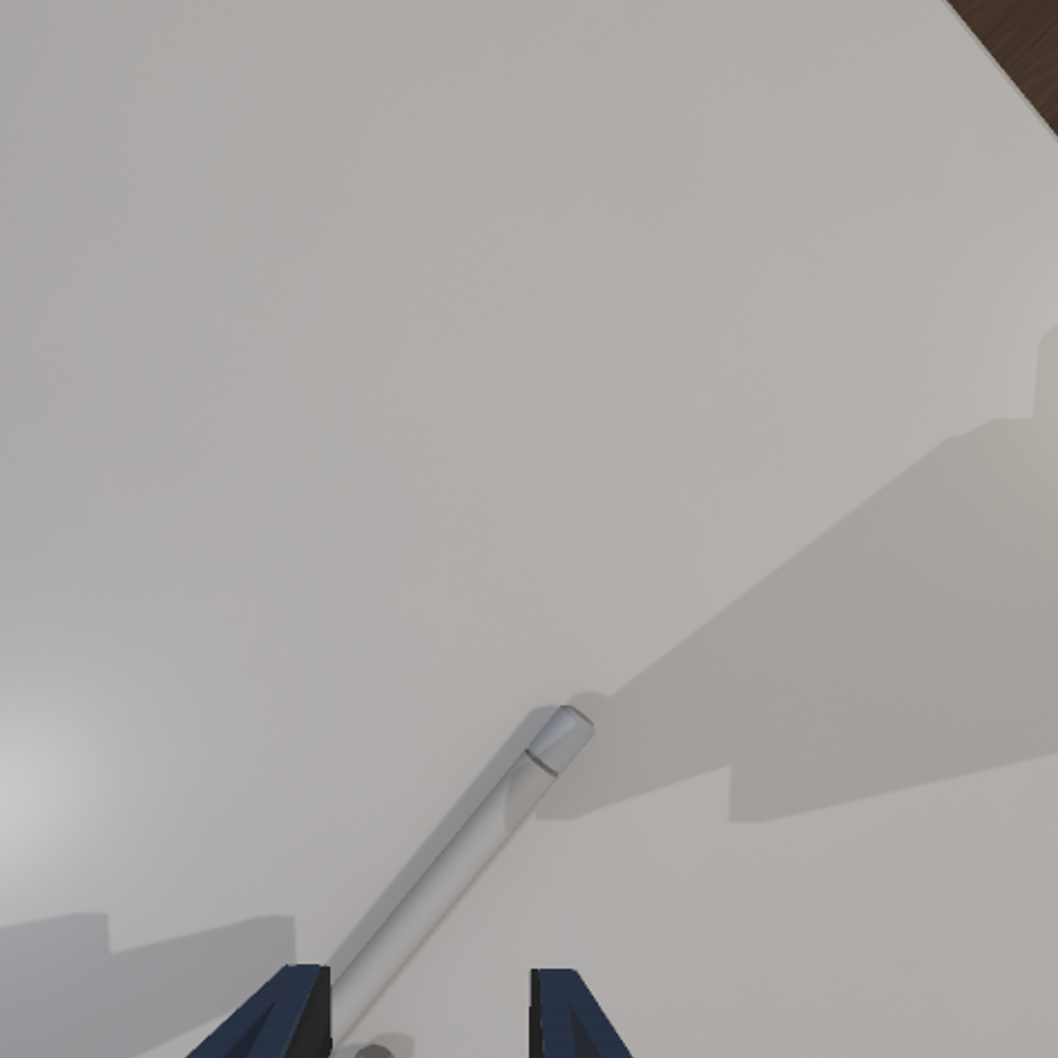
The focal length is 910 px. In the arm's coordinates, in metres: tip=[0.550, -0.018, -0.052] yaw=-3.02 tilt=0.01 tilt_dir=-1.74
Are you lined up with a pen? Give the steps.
Pen: at (458, 867)
Going straight down, the gripper lands at: (450, 886)
Gap right in the image ≈ 0.001 m
Gap up in the image ≈ 0.003 m
Image right, in the arm's axes = (cos(yaw), sin(yaw)) = (cos(-3.02), sin(-3.02)) = (-0.993, -0.121)
Image up, in the arm's axes = (-sin(yaw), cos(yaw)) = (0.121, -0.993)
Move = gap right × image right + gap up × image up = 0.001 × (-0.993, -0.121) + 0.003 × (0.121, -0.993) = (-0.001, -0.003) m
Goal = tip + move = (0.550, -0.018) + (-0.001, -0.003) = (0.549, -0.021) m
Length of the move = √((-0.001)² + (-0.003)²) = 0.003 m
Lined up (within 0.02 m)? 0.003 < 0.02, so yes
